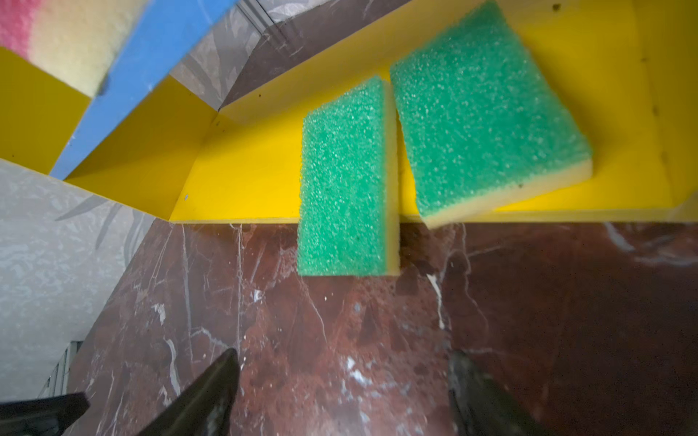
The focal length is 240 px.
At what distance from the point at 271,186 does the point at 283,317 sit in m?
0.120

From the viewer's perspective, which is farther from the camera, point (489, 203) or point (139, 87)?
point (489, 203)

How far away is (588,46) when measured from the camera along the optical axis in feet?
0.407

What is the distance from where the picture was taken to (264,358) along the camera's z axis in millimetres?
189

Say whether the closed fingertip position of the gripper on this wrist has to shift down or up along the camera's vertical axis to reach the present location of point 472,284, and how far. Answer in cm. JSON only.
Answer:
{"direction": "up", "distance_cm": 1.9}

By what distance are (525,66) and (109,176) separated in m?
0.451

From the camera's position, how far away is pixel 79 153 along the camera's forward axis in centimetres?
18.2

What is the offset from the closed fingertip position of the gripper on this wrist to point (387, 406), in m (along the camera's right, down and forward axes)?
(0.026, 0.041, 0.034)

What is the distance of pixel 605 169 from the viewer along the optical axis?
0.103 meters

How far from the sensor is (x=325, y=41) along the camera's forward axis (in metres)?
0.324

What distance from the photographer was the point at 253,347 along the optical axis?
19.9 cm

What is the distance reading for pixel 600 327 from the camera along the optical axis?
9.6cm

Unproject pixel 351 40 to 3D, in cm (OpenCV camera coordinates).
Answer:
(1.2, -17.8, 26.0)

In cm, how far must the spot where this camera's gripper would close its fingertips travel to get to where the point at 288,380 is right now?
9.8

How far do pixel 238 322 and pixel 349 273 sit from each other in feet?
0.452

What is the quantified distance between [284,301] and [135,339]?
277 millimetres

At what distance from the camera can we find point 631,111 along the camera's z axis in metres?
0.105

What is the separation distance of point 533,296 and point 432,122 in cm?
9.4

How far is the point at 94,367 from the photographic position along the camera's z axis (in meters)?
0.376

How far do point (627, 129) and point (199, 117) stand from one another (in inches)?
19.54

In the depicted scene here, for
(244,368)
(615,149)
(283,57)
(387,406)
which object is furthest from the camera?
(283,57)

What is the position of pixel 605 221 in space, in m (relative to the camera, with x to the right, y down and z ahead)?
(0.114, 0.000, 0.105)

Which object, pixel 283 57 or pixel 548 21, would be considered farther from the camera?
pixel 283 57

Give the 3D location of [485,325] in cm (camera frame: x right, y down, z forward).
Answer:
(6.9, 4.7, 11.8)

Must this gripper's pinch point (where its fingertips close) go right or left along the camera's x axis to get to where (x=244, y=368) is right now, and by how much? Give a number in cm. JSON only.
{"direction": "left", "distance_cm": 3.1}

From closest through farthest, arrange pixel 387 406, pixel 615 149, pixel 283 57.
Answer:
pixel 615 149, pixel 387 406, pixel 283 57

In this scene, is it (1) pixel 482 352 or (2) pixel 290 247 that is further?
(2) pixel 290 247
